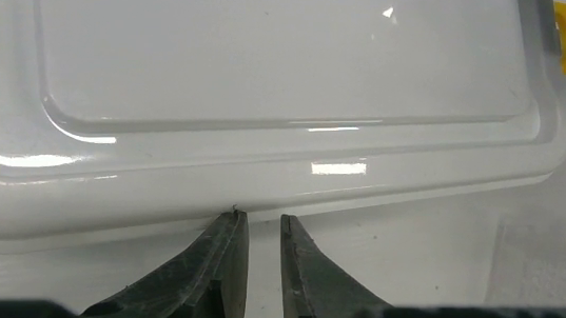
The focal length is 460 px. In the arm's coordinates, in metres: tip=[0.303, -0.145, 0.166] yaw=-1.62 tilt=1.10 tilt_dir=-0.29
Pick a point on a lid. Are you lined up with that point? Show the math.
Lid: at (120, 83)
Where the gripper would land if it went straight down: (257, 221)
Error right in the picture: about -0.046 m
Error up in the picture: about 0.041 m
Picture right, in the arm's axes = (cos(yaw), sin(yaw)) = (cos(-1.62), sin(-1.62)) = (-0.049, -0.999)
Picture up, in the arm's axes = (-sin(yaw), cos(yaw)) = (0.999, -0.049)
Move = error right * picture right + error up * picture up = -0.046 * (-0.049, -0.999) + 0.041 * (0.999, -0.049) = (0.043, 0.044) m
Target = tip + move = (0.303, -0.145) + (0.043, 0.044) = (0.346, -0.101) m
Length of the move = sqrt(0.043^2 + 0.044^2) = 0.062 m
Lined up (within 0.02 m)? 0.062 >= 0.02, so no
